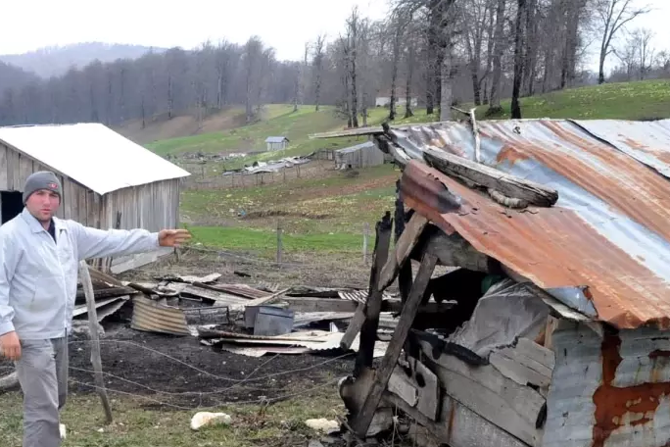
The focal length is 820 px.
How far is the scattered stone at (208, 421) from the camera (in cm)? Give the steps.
Edges: (189, 425), (230, 416)
Real size ≈ 41.1 cm
Size in pixels = √((230 − 189)² + (425 − 416)²) = 42 px
Distance = focal length × real size / size in pixels = 820 × 41.1 / 42 = 802.4 cm
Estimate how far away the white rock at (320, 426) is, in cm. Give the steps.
Edges: (304, 423), (340, 428)
Real size ≈ 36.7 cm
Size in pixels = √((340 − 304)² + (428 − 423)²) = 36 px
Distance = focal length × real size / size in pixels = 820 × 36.7 / 36 = 835.9 cm
